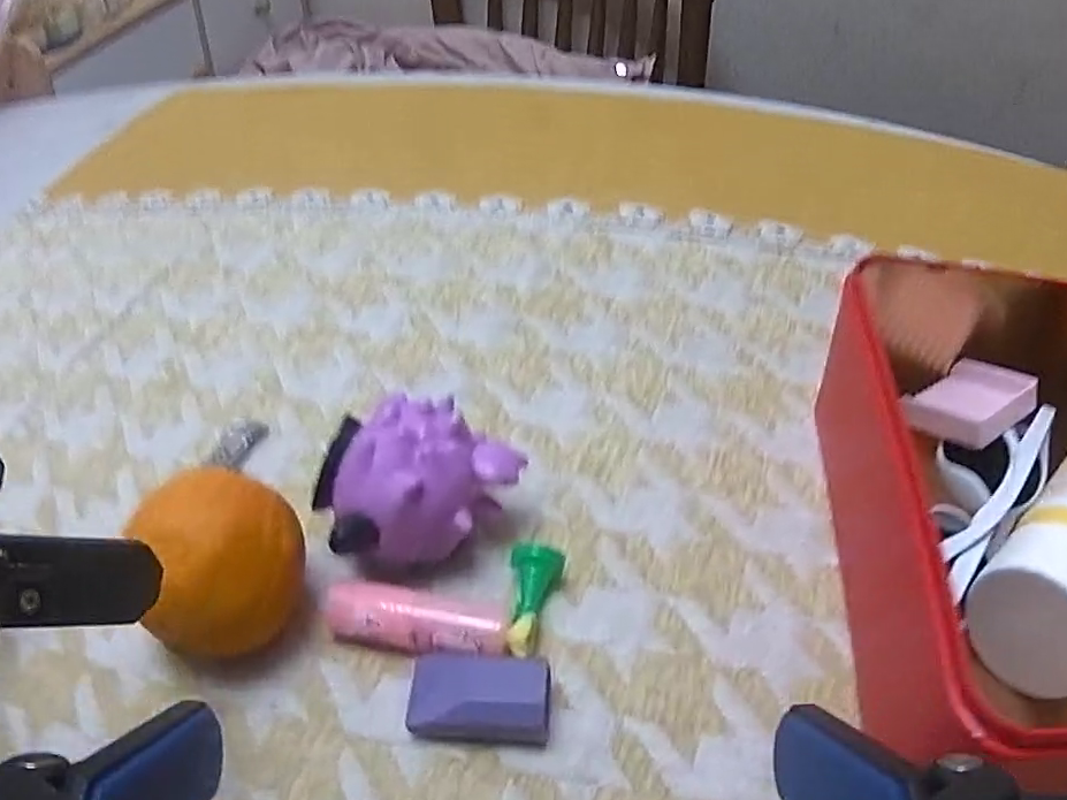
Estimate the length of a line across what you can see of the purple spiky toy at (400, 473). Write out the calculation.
True span ≈ 4.4 cm
Edge pixels: (353, 437), (474, 530)
Apparent span = √((474 - 353)² + (530 - 437)²) = 153 px
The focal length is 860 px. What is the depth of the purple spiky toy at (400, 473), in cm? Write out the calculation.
Depth = focal length · true span / apparent span = 860 · 4.4 / 153 = 24.7 cm
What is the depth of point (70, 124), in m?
0.587
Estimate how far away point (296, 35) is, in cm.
96.2
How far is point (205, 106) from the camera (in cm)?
56.2
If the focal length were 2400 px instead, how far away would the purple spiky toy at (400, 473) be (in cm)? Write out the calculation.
Depth = focal length · true span / apparent span = 2400 · 4.4 / 153 = 69.0 cm
